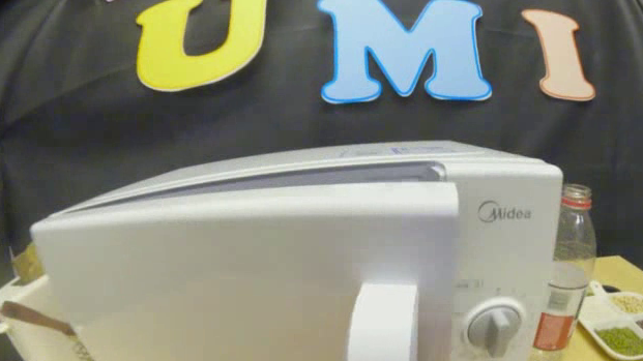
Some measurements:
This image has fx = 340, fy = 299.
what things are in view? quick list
microwave, bottle, white divided tray with beans or grains, cut-out letters, white container at left
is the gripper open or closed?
Can't tell, the gripper's fingers aren't clearly visible in this view.
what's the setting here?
light tabletop in front of a black backdrop
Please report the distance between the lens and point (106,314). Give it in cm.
Approximately 16.3 cm
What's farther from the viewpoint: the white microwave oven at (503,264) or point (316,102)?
Point (316,102)
